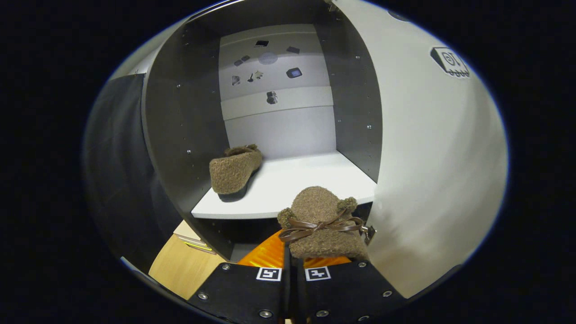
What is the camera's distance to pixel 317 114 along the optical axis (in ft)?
1.350

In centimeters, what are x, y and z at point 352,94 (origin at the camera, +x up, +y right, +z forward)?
(18.2, 12.9, 26.1)

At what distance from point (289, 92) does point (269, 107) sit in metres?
0.079

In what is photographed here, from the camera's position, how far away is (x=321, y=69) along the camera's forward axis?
35.1 centimetres

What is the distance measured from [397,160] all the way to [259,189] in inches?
9.73

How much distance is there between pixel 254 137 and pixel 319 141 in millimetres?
202

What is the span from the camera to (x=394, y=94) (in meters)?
0.121

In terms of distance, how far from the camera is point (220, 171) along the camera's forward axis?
22.4cm

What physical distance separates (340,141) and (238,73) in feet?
1.334

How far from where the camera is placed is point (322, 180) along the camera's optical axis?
29.1 centimetres

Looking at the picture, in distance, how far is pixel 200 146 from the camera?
0.933 ft

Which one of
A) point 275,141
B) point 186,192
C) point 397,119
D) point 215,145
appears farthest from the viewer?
point 275,141

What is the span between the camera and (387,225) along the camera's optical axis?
17.0 cm

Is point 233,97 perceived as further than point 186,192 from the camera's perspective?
Yes

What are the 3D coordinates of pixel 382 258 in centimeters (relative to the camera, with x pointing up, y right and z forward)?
(-17.2, 14.9, 16.3)

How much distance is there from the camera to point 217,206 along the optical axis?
241 mm

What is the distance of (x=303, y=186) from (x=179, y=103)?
0.322 metres

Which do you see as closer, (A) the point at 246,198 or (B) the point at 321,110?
(A) the point at 246,198

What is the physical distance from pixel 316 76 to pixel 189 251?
84.3cm

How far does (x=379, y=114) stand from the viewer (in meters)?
0.187

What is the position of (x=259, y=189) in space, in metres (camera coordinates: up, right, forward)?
(-0.049, -0.066, 0.291)

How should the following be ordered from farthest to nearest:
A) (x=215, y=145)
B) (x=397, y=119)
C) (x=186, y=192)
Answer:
(x=215, y=145) → (x=186, y=192) → (x=397, y=119)

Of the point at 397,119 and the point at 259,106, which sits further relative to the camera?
the point at 259,106
